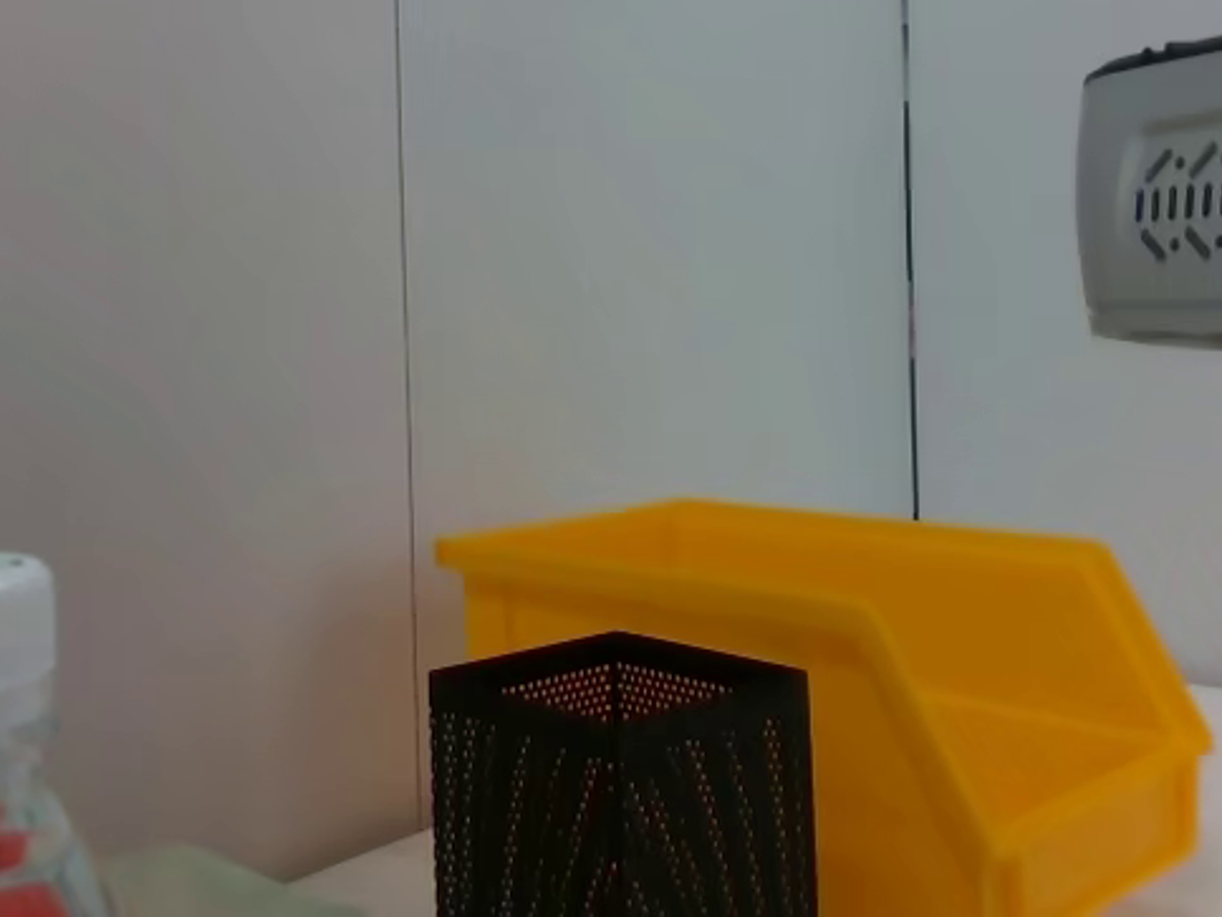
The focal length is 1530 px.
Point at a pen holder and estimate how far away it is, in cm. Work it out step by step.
Location: (619, 779)
Opposite edges: (433, 774), (811, 774)
Size in pixels = 811 - 433 = 378 px
Real size ~ 9.5 cm
Depth = focal length * real size / size in pixels = 1530 * 9.5 / 378 = 38.5 cm
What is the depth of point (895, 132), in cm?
88.7
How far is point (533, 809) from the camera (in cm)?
37.1
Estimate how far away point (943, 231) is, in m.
0.881
